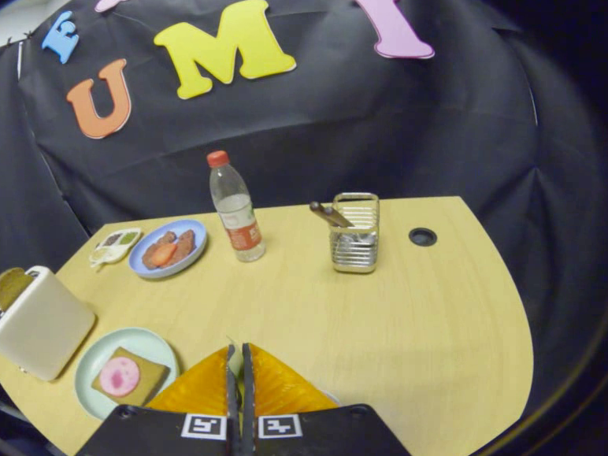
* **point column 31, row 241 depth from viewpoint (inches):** 23
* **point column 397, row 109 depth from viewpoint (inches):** 22
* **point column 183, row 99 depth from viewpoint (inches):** 23
